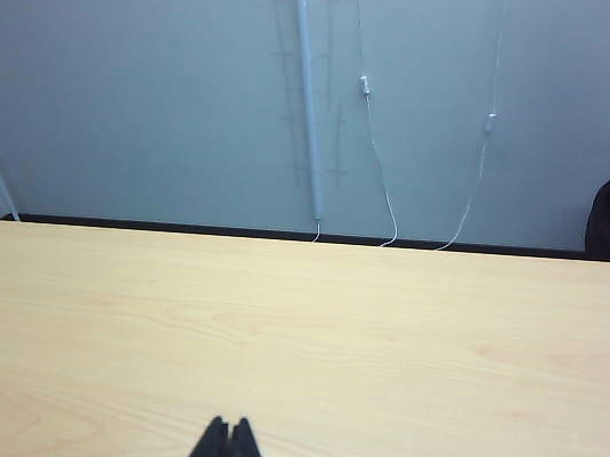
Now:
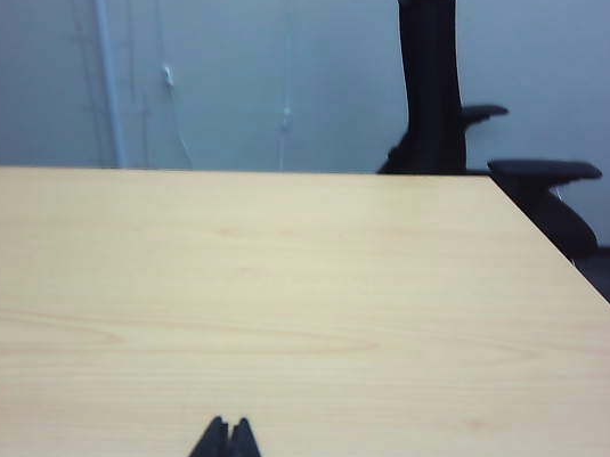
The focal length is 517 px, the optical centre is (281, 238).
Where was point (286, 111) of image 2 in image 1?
[491, 114]
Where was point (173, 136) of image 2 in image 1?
[366, 143]
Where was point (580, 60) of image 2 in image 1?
out of view
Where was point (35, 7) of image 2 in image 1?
[244, 26]
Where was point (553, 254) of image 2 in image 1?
out of view
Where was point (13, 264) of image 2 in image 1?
[286, 378]
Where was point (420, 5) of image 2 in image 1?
out of view
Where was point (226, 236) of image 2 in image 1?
[485, 358]
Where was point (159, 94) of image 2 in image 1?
[354, 102]
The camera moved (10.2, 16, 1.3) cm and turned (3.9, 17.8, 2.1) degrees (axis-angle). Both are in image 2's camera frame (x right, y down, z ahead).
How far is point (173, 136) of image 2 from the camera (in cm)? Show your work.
In image 1: (366, 143)
Lens distortion: small
Corrected for the turn = (366, 143) rotated by (-3.9, -17.8, -2.1) degrees = (201, 179)
Disparity in y = 179 - 136 = 43 px
Pixels from centre = 179 - 238 = -59 px
Depth = (focal length · move down - pixels from centre · move ahead) / disparity = (517 · 16 - (-59) · 1.3) / 43 = (8272 - (-76.7)) / 43 = 8348.7 / 43 = 194.2 cm
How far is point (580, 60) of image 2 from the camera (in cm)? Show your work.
In image 1: out of view, so can't triangulate
Estimated depth ≈ 181.4 cm
